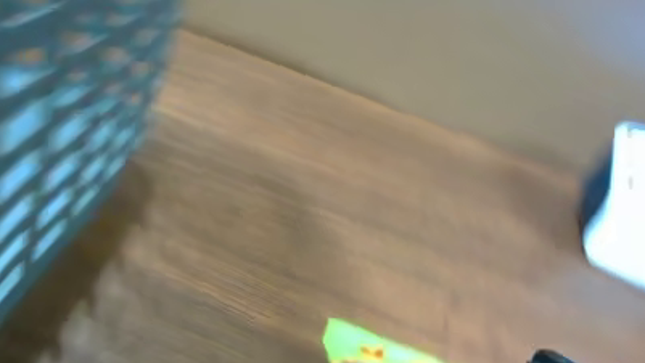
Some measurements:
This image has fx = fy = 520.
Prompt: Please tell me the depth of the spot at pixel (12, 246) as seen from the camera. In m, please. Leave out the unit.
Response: 0.199

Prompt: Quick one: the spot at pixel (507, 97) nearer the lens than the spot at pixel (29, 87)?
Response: No.

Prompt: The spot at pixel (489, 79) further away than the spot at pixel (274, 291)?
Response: Yes.

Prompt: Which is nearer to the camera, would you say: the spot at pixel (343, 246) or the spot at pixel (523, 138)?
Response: spot at pixel (343, 246)

